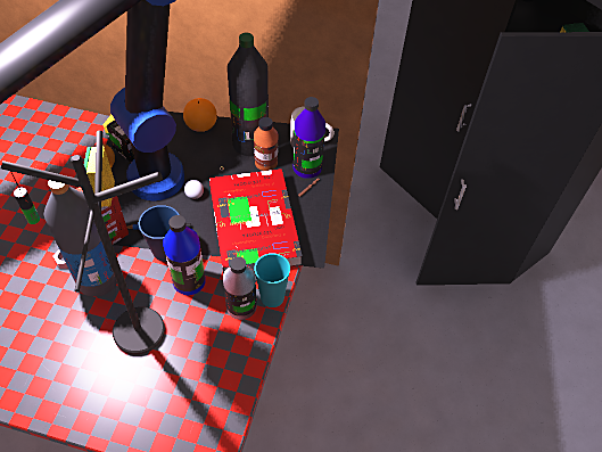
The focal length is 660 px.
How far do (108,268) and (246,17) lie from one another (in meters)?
0.79

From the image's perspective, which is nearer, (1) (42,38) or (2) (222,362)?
(1) (42,38)

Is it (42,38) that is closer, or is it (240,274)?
(42,38)

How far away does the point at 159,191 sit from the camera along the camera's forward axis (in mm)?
1465

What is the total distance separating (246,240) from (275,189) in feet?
0.50

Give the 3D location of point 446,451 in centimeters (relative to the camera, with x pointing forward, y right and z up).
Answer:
(211.3, 47.1, -72.9)

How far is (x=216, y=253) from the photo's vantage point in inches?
55.52

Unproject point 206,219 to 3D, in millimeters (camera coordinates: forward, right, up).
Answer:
(1464, -211, 15)

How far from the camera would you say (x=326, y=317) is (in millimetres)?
2389

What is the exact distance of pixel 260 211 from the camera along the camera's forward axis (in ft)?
4.72

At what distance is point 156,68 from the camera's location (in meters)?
1.25

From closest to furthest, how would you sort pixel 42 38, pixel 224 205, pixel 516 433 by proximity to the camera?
pixel 42 38
pixel 224 205
pixel 516 433

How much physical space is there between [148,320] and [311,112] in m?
0.55

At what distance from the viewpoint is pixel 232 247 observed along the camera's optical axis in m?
1.38

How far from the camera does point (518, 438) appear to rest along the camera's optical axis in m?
2.15

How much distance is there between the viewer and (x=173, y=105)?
2060 millimetres

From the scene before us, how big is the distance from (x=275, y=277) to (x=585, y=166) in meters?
1.20
